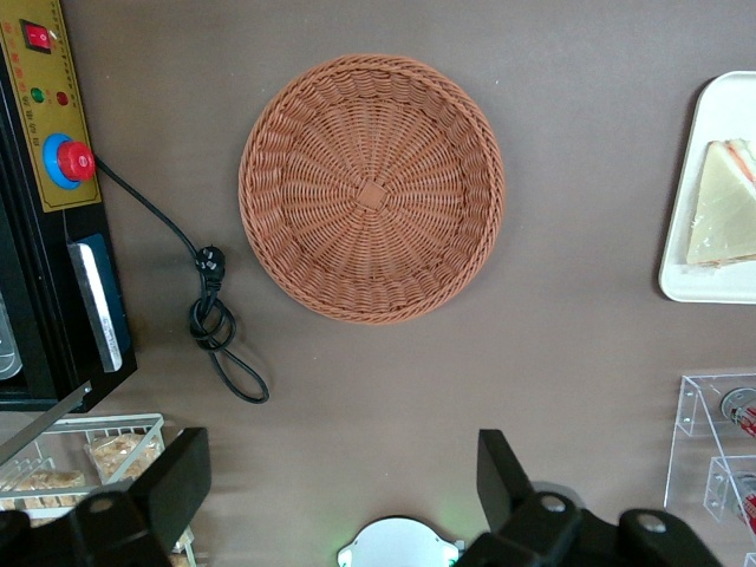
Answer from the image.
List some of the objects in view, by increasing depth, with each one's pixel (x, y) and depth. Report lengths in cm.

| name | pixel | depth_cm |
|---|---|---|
| black electric oven | [64, 324] | 48.6 |
| packaged bread | [723, 232] | 50.9 |
| white rectangular tray | [725, 110] | 51.4 |
| round brown wicker basket | [372, 190] | 53.9 |
| packaged bread | [39, 480] | 57.4 |
| packaged bread | [108, 454] | 63.6 |
| white wire basket | [60, 447] | 67.2 |

